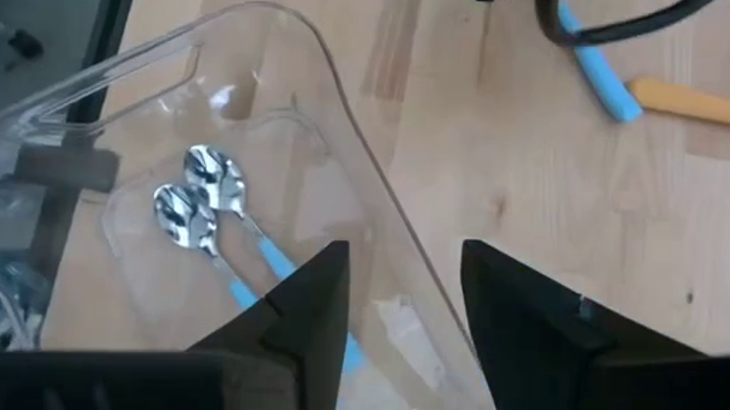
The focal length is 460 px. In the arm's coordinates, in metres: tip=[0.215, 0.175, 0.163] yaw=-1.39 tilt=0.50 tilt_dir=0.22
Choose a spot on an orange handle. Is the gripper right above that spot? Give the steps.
Orange handle: at (667, 98)
Where the gripper would land: (383, 249)
Offset right in the picture ≈ 0.185 m
Offset up in the picture ≈ 0.097 m
Picture right, in the arm's axes = (cos(yaw), sin(yaw)) = (cos(-1.39), sin(-1.39)) = (0.180, -0.984)
Picture up, in the arm's axes = (-sin(yaw), cos(yaw)) = (0.984, 0.180)
Move = offset right × picture right + offset up × picture up = 0.185 × (0.180, -0.984) + 0.097 × (0.984, 0.180) = (0.129, -0.165) m
Goal = tip + move = (0.215, 0.175) + (0.129, -0.165) = (0.344, 0.010) m
Length of the move = √(0.129² + (-0.165)²) = 0.209 m
Lined up (within 0.02 m)? 0.209 ≥ 0.02, so no
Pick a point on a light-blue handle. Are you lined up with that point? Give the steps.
Light-blue handle: at (617, 99)
Where the gripper would land: (383, 249)
Offset right in the picture ≈ 0.149 m
Offset up in the picture ≈ 0.095 m
Picture right, in the arm's axes = (cos(yaw), sin(yaw)) = (cos(-1.39), sin(-1.39)) = (0.180, -0.984)
Picture up, in the arm's axes = (-sin(yaw), cos(yaw)) = (0.984, 0.180)
Move = offset right × picture right + offset up × picture up = 0.149 × (0.180, -0.984) + 0.095 × (0.984, 0.180) = (0.120, -0.130) m
Goal = tip + move = (0.215, 0.175) + (0.120, -0.130) = (0.335, 0.045) m
Length of the move = √(0.120² + (-0.130)²) = 0.177 m
Lined up (within 0.02 m)? 0.177 ≥ 0.02, so no
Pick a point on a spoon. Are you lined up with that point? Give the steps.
Spoon: at (186, 219)
Where the gripper would land: (383, 249)
Offset right in the picture ≈ -0.119 m
Offset up in the picture ≈ 0.017 m
Picture right, in the arm's axes = (cos(yaw), sin(yaw)) = (cos(-1.39), sin(-1.39)) = (0.180, -0.984)
Picture up, in the arm's axes = (-sin(yaw), cos(yaw)) = (0.984, 0.180)
Move = offset right × picture right + offset up × picture up = -0.119 × (0.180, -0.984) + 0.017 × (0.984, 0.180) = (-0.005, 0.120) m
Goal = tip + move = (0.215, 0.175) + (-0.005, 0.120) = (0.210, 0.295) m
Length of the move = √((-0.005)² + 0.120²) = 0.120 m
Lined up (within 0.02 m)? 0.120 ≥ 0.02, so no
